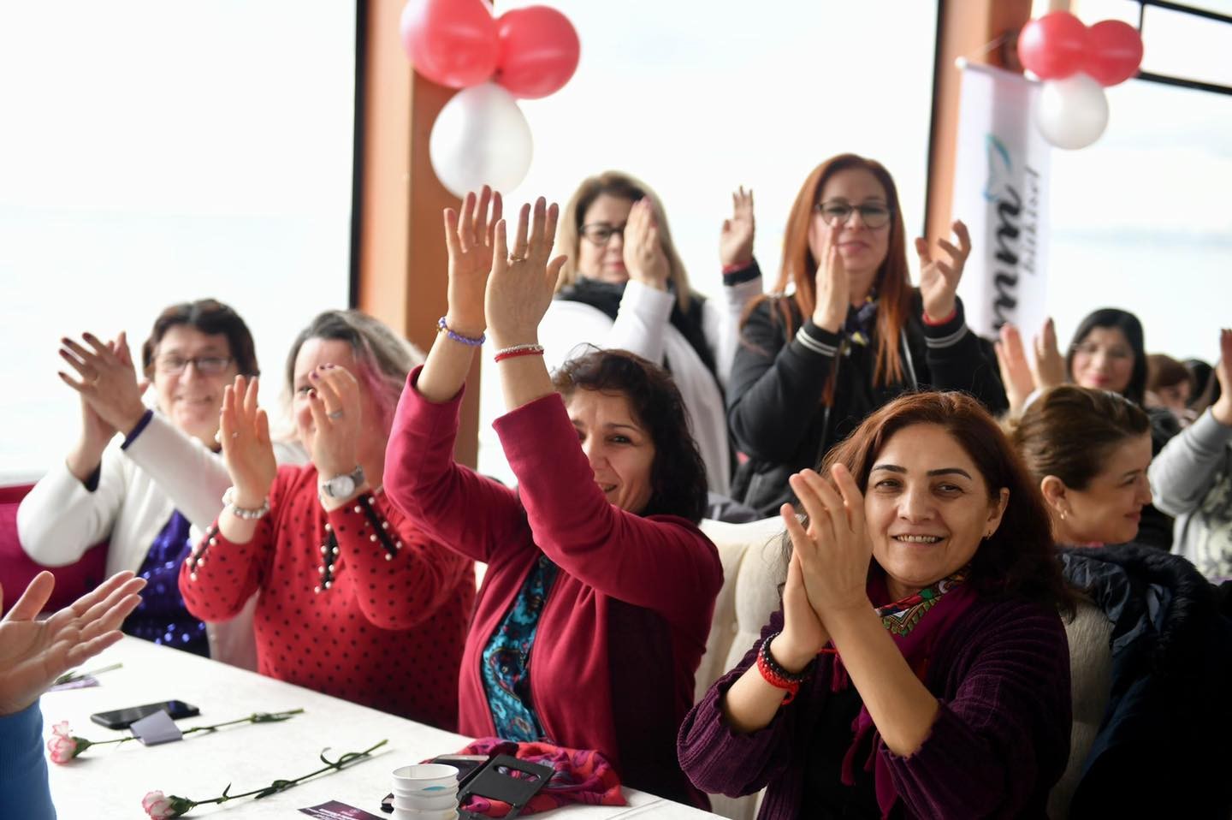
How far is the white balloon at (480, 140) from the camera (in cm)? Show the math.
Edge pixels: (478, 84), (477, 191)
True span ≈ 29.8 cm
Apparent span = √((478 − 477)² + (191 − 84)²) = 107 px
Focal length ≈ 1200 px
Distance = focal length × true span / apparent span = 1200 × 29.8 / 107 = 334.2 cm
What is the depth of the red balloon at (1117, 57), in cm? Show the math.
Edge pixels: (1112, 20), (1112, 86)
True span ≈ 26.2 cm
Apparent span = 86 − 20 = 66 px
Distance = focal length × true span / apparent span = 1200 × 26.2 / 66 = 476.4 cm
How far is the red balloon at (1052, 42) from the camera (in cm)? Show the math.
Edge pixels: (1017, 44), (1088, 44)
True span ≈ 28.2 cm
Apparent span = 1088 − 1017 = 71 px
Distance = focal length × true span / apparent span = 1200 × 28.2 / 71 = 476.6 cm
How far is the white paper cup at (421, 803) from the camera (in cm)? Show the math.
Edge pixels: (392, 803), (458, 801)
True span ≈ 7.7 cm
Apparent span = √((458 − 392)² + (803 − 801)²) = 66 px
Distance = focal length × true span / apparent span = 1200 × 7.7 / 66 = 140.0 cm
